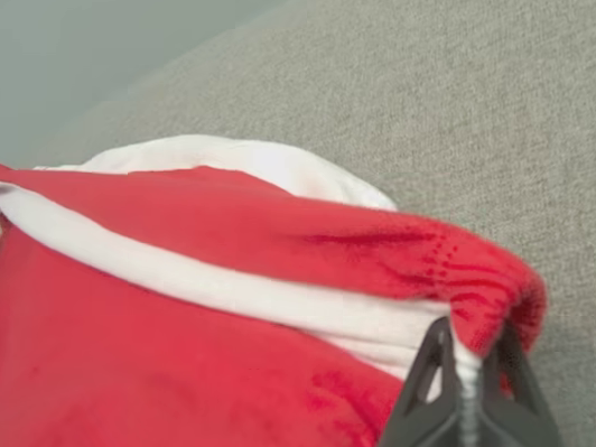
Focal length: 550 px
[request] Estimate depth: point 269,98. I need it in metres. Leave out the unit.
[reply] 0.234
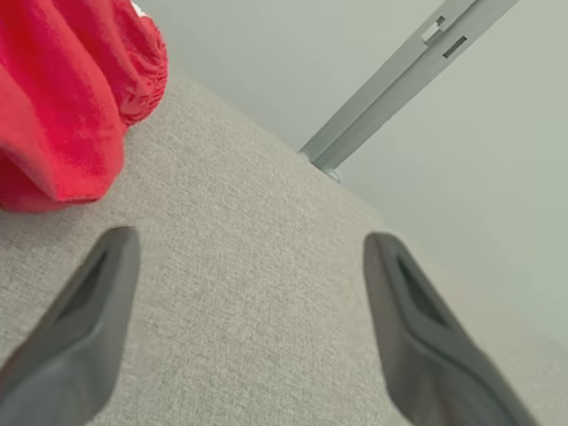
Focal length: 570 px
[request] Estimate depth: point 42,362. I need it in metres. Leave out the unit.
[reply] 0.075
